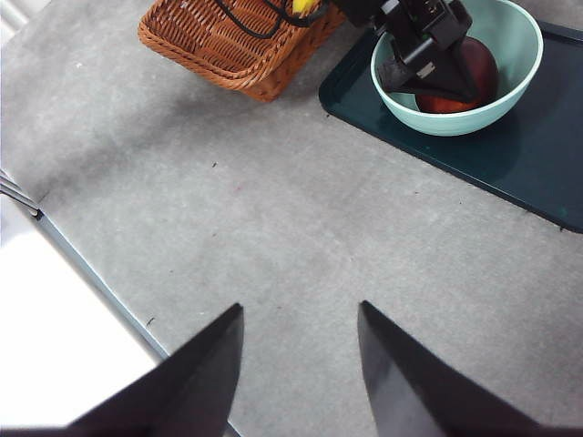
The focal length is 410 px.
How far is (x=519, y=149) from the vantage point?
12.55 inches

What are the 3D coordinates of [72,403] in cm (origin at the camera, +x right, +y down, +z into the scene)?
(-18.9, 15.6, 34.3)

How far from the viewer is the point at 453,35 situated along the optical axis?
0.259m

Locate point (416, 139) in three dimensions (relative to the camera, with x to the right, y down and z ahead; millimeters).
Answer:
(100, -66, 349)

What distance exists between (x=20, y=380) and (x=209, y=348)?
37.9 centimetres

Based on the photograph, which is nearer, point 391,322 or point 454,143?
point 391,322

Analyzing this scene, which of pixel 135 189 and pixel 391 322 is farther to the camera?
pixel 135 189

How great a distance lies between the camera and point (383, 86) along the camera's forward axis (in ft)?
1.043

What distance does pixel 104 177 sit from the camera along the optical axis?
448 millimetres

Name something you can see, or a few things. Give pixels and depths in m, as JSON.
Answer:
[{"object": "plum", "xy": [481, 67], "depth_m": 0.298}]

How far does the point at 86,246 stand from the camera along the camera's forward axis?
413 mm

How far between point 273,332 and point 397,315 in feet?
0.311

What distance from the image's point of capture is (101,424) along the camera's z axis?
6.7 cm

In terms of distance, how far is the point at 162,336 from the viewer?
345mm

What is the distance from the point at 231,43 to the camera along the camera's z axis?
0.470 m

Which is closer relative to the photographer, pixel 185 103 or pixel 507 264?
pixel 507 264

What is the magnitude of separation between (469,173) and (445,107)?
0.054 m

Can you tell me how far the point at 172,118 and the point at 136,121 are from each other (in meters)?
0.049
